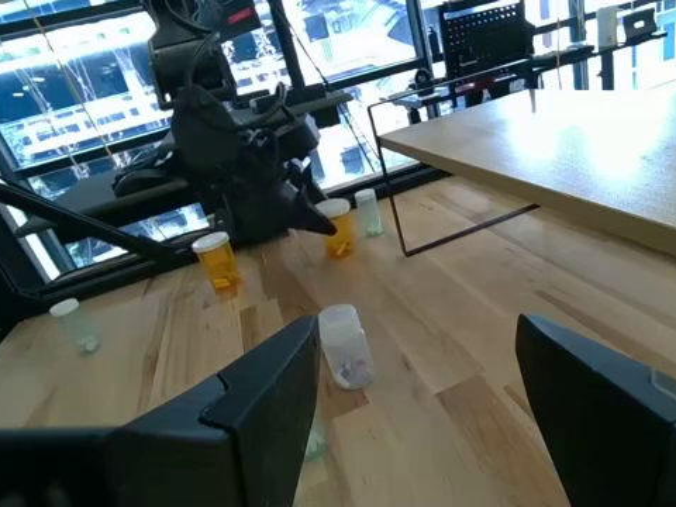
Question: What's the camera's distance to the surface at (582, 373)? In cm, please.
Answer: 7.4 centimeters

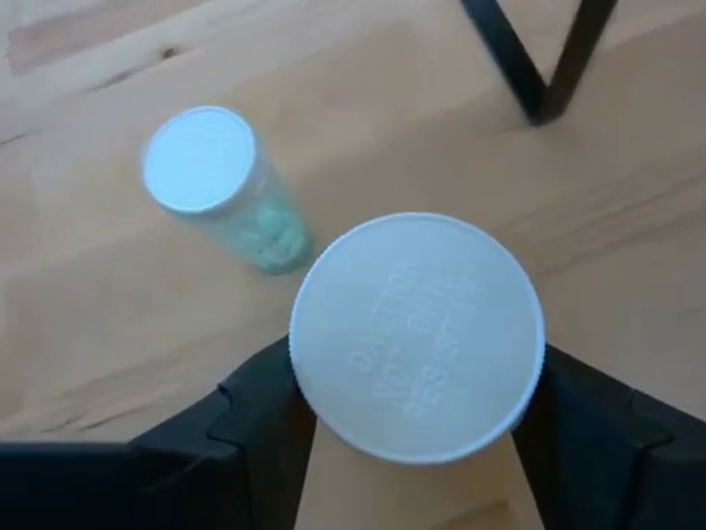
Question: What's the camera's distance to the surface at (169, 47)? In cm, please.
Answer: 20.6 centimeters

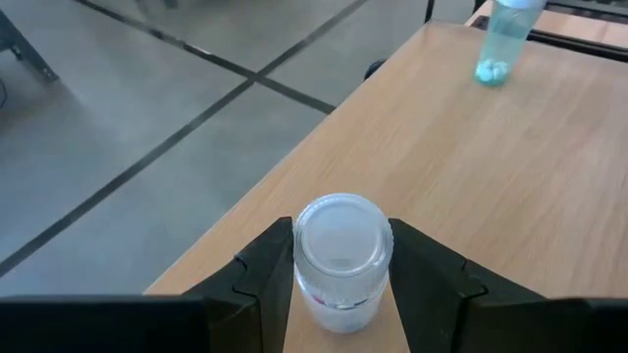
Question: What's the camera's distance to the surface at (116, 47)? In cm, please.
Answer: 243.3 centimeters

